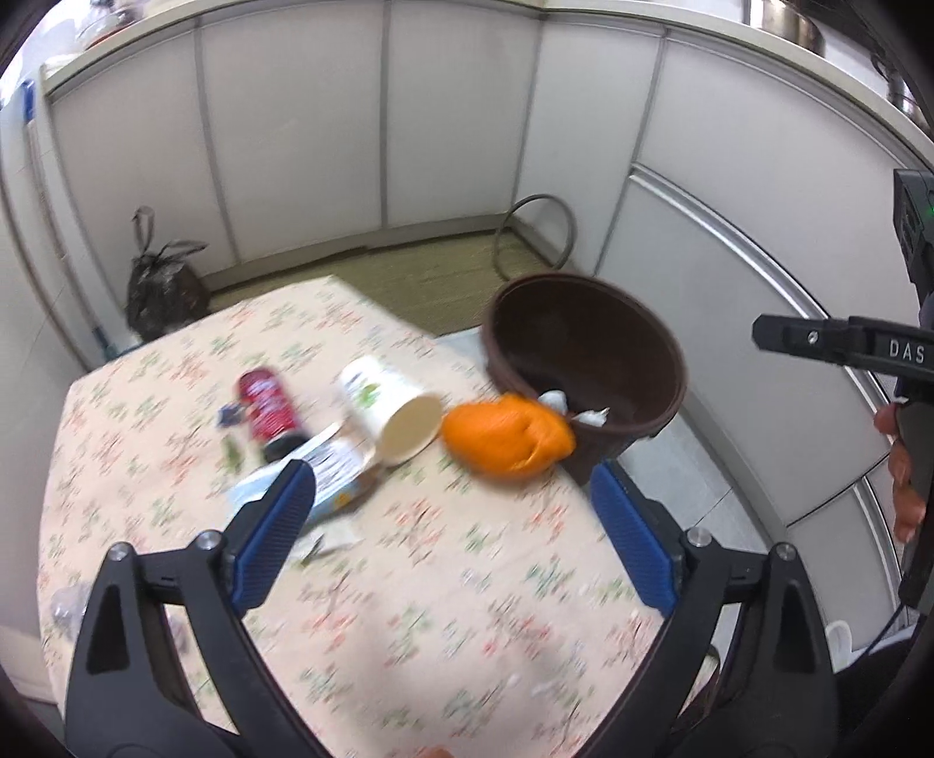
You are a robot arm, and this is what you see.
Relative to the round dark brown trash bin @ column 569, row 333, the red can @ column 277, row 430 is on the left in the image.
The side of the image the white paper cup @ column 397, row 411 must move toward to reach the round dark brown trash bin @ column 569, row 333 is the right.
Judged by distance to the camera, the round dark brown trash bin @ column 569, row 333 versus the red can @ column 277, row 430 is farther.
In distance from the camera, the round dark brown trash bin @ column 569, row 333 compared with the white paper cup @ column 397, row 411 is farther.
